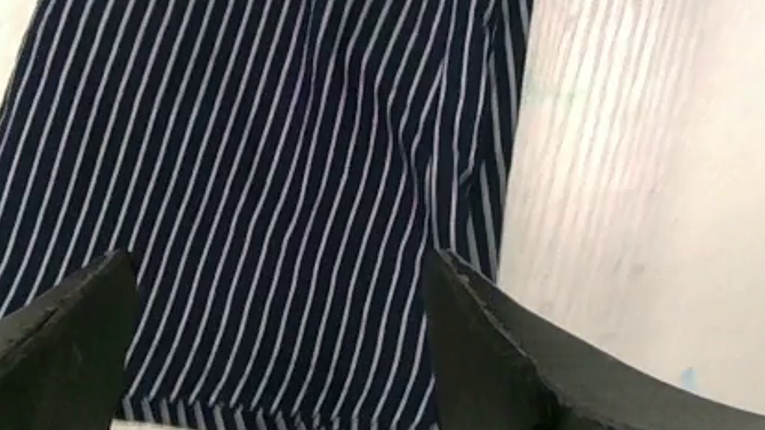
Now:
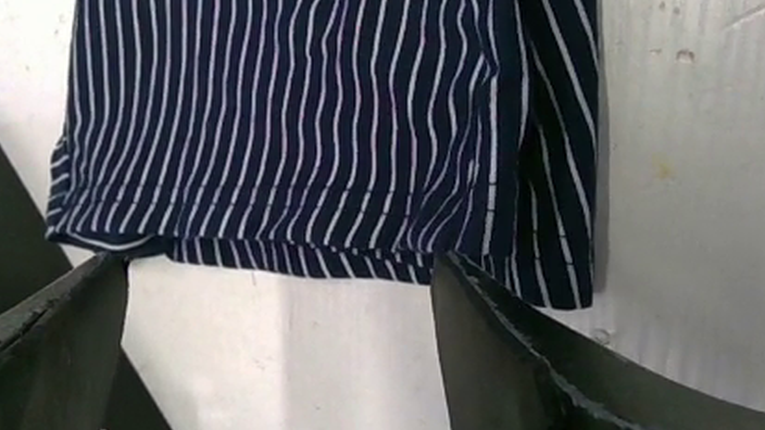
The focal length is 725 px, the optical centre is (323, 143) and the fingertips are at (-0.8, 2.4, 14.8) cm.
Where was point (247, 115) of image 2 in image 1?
[188, 284]
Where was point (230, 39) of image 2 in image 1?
[179, 219]
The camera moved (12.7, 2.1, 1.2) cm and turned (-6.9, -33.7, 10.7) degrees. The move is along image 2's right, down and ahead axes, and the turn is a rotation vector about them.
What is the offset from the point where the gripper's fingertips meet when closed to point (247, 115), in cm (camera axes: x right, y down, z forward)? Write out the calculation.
Same point in image 1: (188, 284)
Lens distortion: small
Corrected for the turn = (188, 284) rotated by (6.9, 33.7, -10.7) degrees = (653, 182)
Shift in x = 653 − 247 = 406 px
Pixels from centre = 653 − 323 = 330 px
Depth = (focal length × move right − pixels from centre × move ahead) ÷ shift = (725 × 12.7 − 330 × 1.2) ÷ 406 = (9207.5 − 396) ÷ 406 = 8811.5 ÷ 406 = 21.7 cm
Right of the camera = (x − centre x) × depth ÷ focal length = (247 − 323) × 21.7 ÷ 725 = -2.3 cm
Down from the camera = (y − centre y) × depth ÷ focal length = (115 − 143) × 21.7 ÷ 725 = -0.8 cm
Offset = (right, down, depth) − fingertips = (-2.3, -0.8, 21.7) − (-0.8, 2.4, 14.8) = (-1.5, -3.2, 6.9) cm
If I closed now, would that point be between the fingertips? no
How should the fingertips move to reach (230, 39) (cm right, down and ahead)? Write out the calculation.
Same point in image 1: (179, 219)
Lens distortion: small
Corrected for the turn = (179, 219) rotated by (6.9, 33.7, -10.7) degrees = (630, 116)
Shift in x = 630 − 230 = 400 px
Pixels from centre = 630 − 323 = 307 px
Depth = (focal length × move right − pixels from centre × move ahead) ÷ shift = (725 × 12.7 − 307 × 1.2) ÷ 400 = (9207.5 − 368.4) ÷ 400 = 8839.1 ÷ 400 = 22.1 cm
Right of the camera = (x − centre x) × depth ÷ focal length = (230 − 323) × 22.1 ÷ 725 = -2.8 cm
Down from the camera = (y − centre y) × depth ÷ focal length = (39 − 143) × 22.1 ÷ 725 = -3.2 cm
Offset = (right, down, depth) − fingertips = (-2.8, -3.2, 22.1) − (-0.8, 2.4, 14.8) = (-2.0, -5.6, 7.3) cm
If I closed now, would that point be between the fingertips? no
